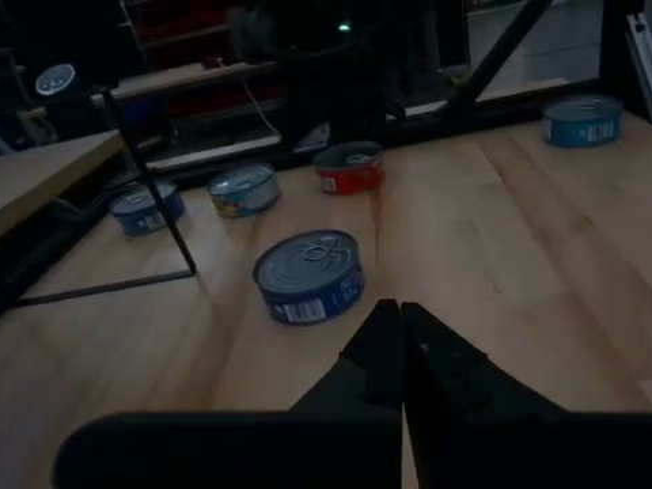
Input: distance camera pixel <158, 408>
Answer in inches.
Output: Estimated at 11.8in.
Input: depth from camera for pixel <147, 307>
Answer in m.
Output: It's roughly 0.408m from the lens.
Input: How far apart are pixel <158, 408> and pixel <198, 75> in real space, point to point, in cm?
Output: ~248.3cm
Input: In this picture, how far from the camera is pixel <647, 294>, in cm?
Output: 26.5cm, roughly.
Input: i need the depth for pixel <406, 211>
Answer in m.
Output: It's 0.441m away.
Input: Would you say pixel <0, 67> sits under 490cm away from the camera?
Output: yes
